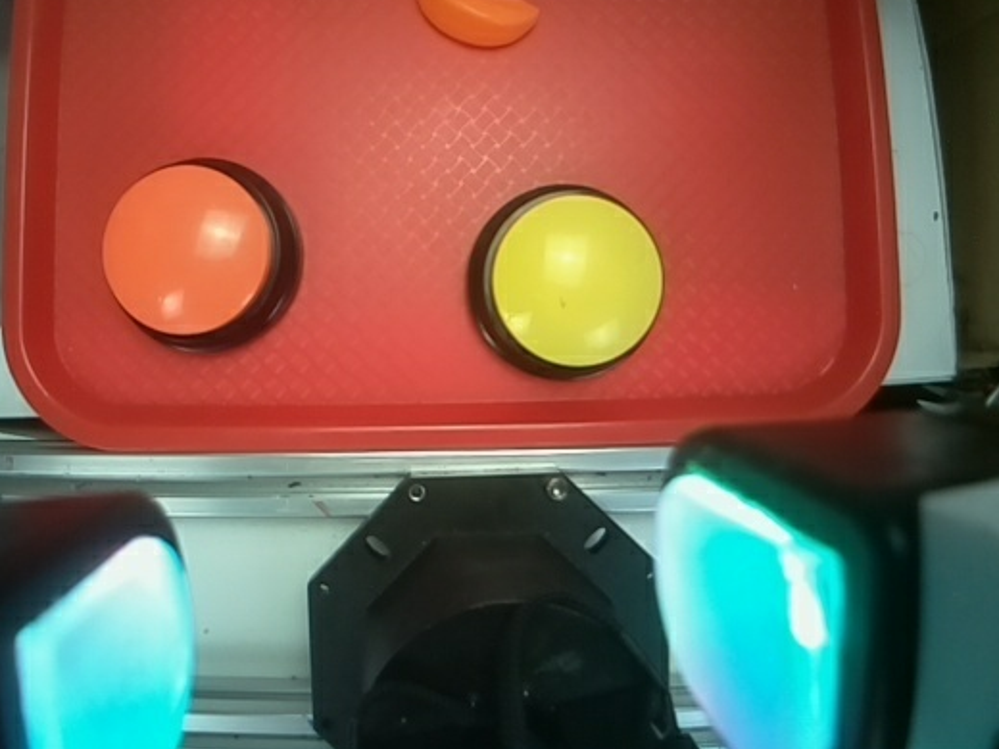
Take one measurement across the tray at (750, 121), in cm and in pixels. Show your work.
Actual span ~ 41.4 cm
Edge pixels: (8, 143), (888, 143)
Span in the image = 888 - 8 = 880 px
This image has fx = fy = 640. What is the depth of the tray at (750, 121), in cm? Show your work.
Distance = focal length * actual span / span in the image = 640 * 41.4 / 880 = 30.1 cm
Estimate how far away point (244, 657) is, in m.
0.28
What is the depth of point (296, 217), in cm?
29.1
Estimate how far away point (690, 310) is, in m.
0.29
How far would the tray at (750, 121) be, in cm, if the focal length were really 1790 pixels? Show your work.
Distance = focal length * actual span / span in the image = 1790 * 41.4 / 880 = 84.2 cm
